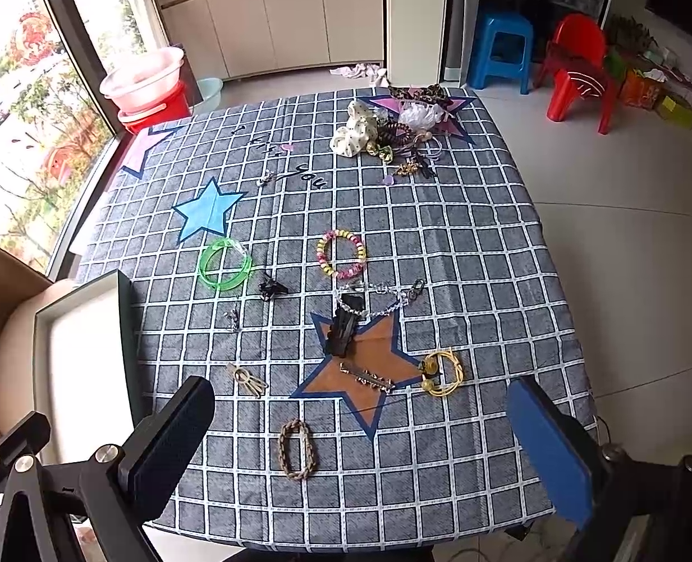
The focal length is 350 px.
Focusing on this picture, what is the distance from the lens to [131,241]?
500 millimetres

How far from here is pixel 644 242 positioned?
1.052 meters

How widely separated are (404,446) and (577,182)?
141.8 centimetres

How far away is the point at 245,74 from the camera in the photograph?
165.1 centimetres

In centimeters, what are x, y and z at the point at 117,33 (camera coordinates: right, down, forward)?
(-117.7, -125.1, 111.2)

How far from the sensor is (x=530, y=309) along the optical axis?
15.56 inches

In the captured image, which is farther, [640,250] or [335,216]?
[640,250]

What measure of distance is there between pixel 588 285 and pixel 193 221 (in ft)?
3.935

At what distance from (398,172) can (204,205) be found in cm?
31.4

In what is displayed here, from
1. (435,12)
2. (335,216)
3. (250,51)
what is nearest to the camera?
(335,216)

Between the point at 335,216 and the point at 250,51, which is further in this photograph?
the point at 250,51

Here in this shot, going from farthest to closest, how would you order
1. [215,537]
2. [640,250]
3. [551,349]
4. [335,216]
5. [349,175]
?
[640,250] > [349,175] > [335,216] > [551,349] > [215,537]

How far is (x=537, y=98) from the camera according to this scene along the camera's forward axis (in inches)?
59.51

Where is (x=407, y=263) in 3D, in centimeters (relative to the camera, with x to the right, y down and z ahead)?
(7.9, -2.3, 43.9)

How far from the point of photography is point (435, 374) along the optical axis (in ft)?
1.208

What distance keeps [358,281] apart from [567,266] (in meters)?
0.977

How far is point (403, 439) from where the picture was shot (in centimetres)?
33.7

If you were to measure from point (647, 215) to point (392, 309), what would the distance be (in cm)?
153.9

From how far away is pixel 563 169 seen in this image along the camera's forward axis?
124.6 centimetres

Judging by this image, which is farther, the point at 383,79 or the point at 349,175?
the point at 383,79

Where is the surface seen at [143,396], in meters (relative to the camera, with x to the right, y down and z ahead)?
(-0.263, 0.149, 0.372)

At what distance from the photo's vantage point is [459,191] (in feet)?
1.619

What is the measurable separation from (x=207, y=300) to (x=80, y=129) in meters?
1.399
